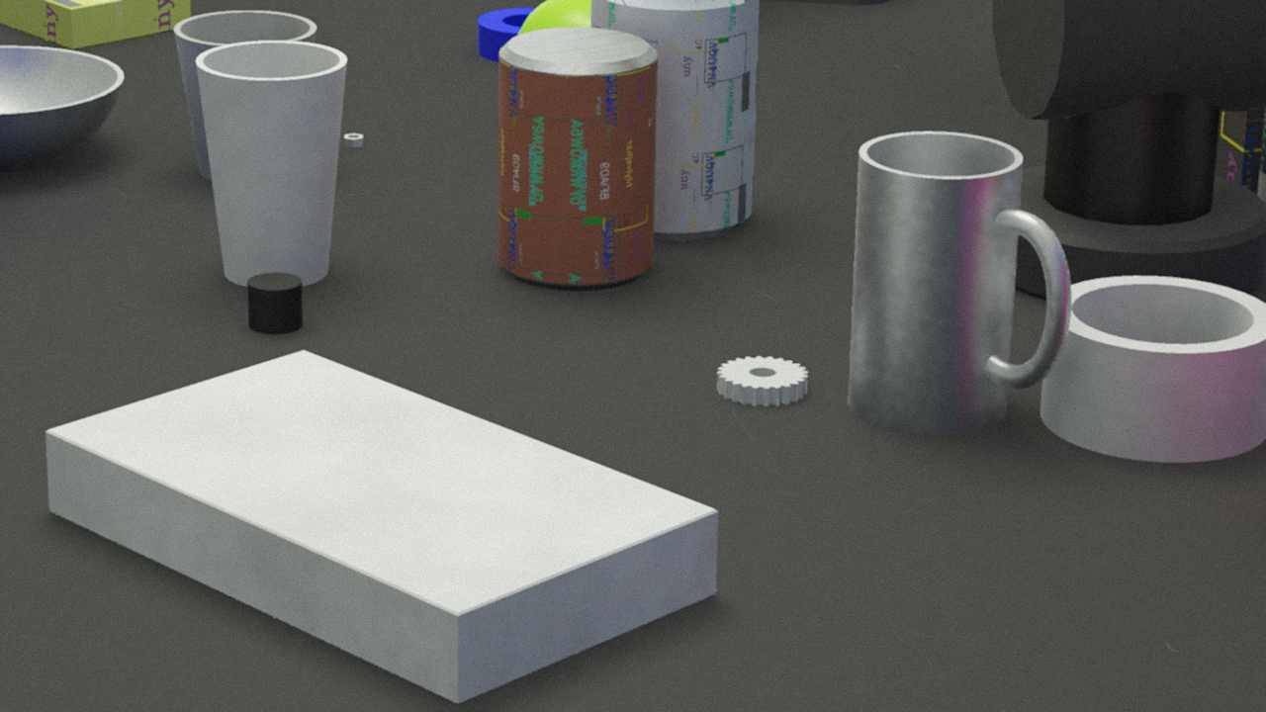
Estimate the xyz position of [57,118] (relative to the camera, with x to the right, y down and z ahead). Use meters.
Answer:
(-0.292, -0.121, 1.635)

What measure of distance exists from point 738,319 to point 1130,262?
0.182 metres

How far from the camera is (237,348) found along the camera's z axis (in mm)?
1429

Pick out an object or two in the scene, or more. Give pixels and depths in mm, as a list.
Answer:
- cup (273, 153): 1474 mm

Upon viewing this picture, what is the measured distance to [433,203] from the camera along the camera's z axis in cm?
163.3

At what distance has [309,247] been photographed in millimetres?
1503

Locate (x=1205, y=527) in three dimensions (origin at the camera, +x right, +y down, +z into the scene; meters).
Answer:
(0.224, 0.067, 1.259)

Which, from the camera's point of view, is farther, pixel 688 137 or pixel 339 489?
pixel 688 137

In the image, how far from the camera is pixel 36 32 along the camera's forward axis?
1.923 meters

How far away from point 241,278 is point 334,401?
0.248m

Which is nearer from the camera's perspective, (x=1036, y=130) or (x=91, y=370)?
(x=91, y=370)

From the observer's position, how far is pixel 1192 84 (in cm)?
148.1

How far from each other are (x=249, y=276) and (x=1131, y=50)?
420mm

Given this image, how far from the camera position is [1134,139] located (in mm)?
1491

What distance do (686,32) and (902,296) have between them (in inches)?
10.36

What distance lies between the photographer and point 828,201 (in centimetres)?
164.8

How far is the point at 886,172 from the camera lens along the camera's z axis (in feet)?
4.317

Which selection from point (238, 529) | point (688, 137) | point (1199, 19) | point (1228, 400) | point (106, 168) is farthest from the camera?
point (106, 168)
